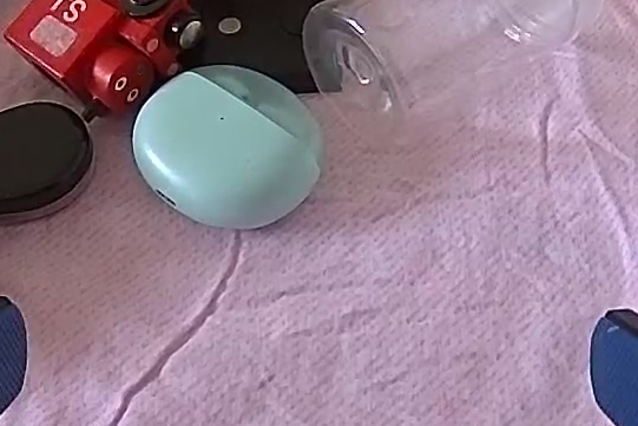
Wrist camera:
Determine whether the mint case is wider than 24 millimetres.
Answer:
Yes.
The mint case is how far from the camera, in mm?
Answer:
Looks like 255 millimetres.
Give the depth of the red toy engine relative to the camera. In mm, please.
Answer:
I'd estimate 275 millimetres.
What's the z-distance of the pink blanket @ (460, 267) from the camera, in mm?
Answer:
It's roughly 250 millimetres from the lens.
